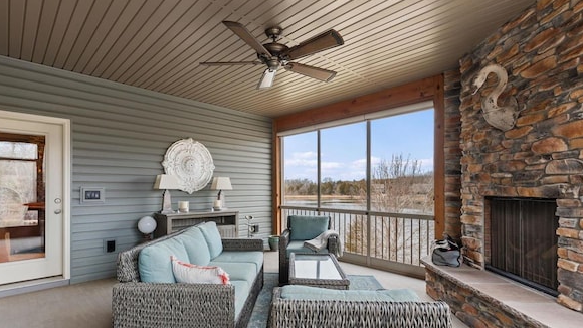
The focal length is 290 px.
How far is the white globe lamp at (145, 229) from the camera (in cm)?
427.3
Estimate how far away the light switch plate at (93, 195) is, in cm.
405.1
